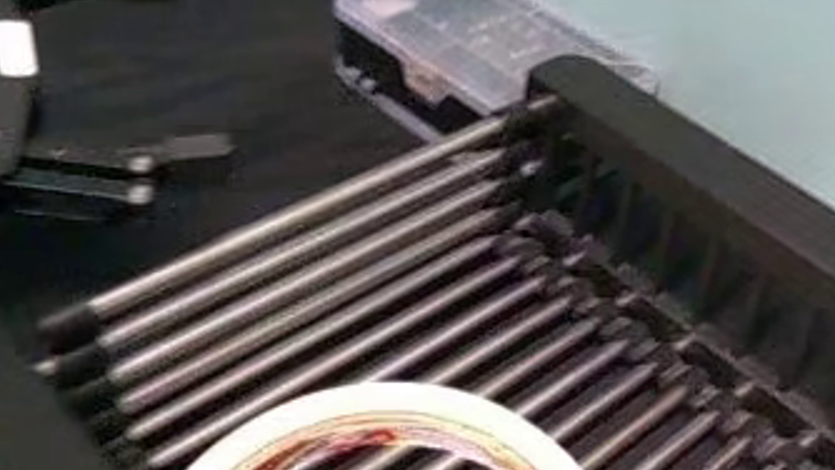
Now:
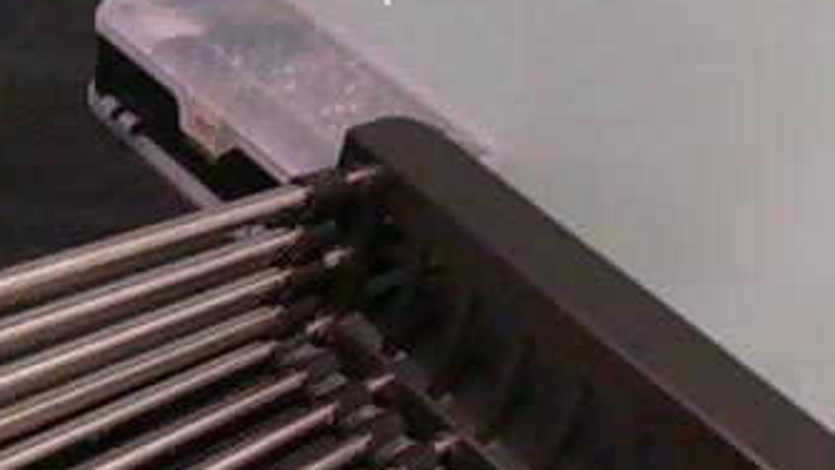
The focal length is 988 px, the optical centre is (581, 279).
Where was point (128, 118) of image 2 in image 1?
[368, 82]
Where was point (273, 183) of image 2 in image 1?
[478, 117]
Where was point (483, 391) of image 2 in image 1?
[651, 259]
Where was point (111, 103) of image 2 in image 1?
[354, 72]
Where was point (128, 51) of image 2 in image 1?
[362, 30]
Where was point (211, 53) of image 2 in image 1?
[423, 23]
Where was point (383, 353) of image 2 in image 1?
[575, 237]
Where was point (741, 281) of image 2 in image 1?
out of view
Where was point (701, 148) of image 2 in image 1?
[814, 46]
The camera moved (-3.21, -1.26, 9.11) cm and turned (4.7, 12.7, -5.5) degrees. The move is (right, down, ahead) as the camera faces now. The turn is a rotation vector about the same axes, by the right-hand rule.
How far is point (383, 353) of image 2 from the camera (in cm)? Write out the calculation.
Match in image 1: (575, 237)
Lens distortion: small
With the camera's turn undone = (575, 237) rotated by (-4.7, -12.7, 5.5) degrees = (353, 307)
Shift in y = 307 − 353 = -46 px
Pixels from centre = 307 − 279 = 28 px
Depth = (focal length × move down − pixels from centre × move ahead) / shift = (988 × (-1.26) − 28 × 9.11) / (-46) = (-1244.88 − 255.08) / (-46) = -1499.96 / (-46) = 32.6 cm
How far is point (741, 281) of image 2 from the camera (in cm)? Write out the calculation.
Match in image 1: out of view, so can't triangulate
Estimated depth ≈ 36.7 cm
